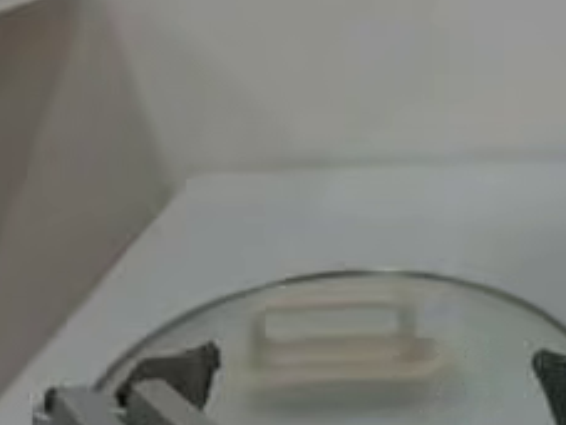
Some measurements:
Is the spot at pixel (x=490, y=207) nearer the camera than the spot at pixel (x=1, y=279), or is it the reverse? the spot at pixel (x=490, y=207)
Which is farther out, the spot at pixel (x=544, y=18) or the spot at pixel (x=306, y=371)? the spot at pixel (x=544, y=18)
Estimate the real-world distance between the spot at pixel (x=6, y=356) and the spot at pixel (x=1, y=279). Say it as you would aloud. ten centimetres
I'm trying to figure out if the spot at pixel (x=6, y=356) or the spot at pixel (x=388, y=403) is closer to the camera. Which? the spot at pixel (x=388, y=403)
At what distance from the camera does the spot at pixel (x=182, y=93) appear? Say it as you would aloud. seventy-nine centimetres
